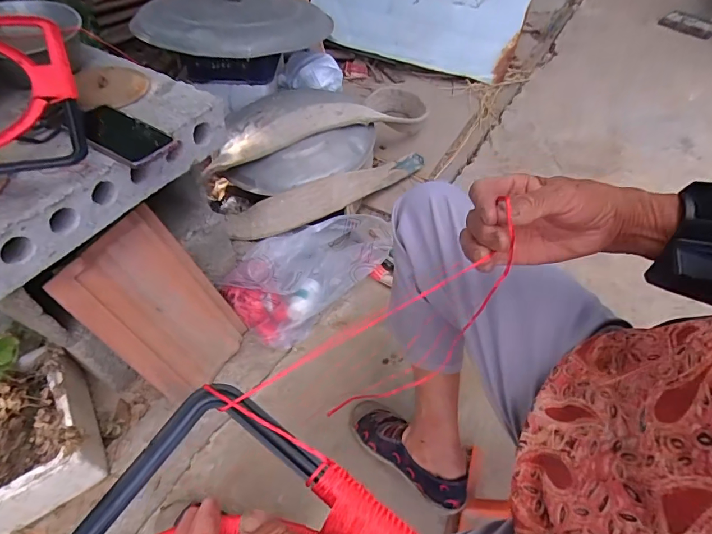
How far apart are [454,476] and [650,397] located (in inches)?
16.10

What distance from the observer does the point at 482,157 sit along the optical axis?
139.8 cm

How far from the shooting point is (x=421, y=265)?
21.61 inches

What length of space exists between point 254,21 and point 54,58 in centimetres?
80.6

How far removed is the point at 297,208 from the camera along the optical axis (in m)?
1.077

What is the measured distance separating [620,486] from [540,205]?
0.194 m

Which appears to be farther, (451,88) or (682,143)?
(451,88)

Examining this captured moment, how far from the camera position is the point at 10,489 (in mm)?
599

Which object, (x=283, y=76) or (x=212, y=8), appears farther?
(x=283, y=76)

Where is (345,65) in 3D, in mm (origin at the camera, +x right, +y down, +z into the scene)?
(-48, -900, 1841)

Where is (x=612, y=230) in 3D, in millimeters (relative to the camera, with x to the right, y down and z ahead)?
(209, -30, 336)

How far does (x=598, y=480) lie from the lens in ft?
0.894

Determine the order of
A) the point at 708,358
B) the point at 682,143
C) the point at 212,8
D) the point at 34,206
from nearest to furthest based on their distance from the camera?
the point at 708,358 < the point at 34,206 < the point at 212,8 < the point at 682,143

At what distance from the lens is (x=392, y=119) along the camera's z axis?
49.90 inches

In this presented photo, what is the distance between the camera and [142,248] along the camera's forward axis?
0.710 m

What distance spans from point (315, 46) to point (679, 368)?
1.657m

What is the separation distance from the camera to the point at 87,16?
5.310ft

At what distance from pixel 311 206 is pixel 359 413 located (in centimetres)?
54.8

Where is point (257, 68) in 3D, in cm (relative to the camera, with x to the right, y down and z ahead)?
(-31.4, -63.0, 130.8)

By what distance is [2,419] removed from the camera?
2.194ft

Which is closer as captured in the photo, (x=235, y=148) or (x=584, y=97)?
(x=235, y=148)

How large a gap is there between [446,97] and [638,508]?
1616 mm

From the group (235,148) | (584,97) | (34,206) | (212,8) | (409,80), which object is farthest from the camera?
(409,80)
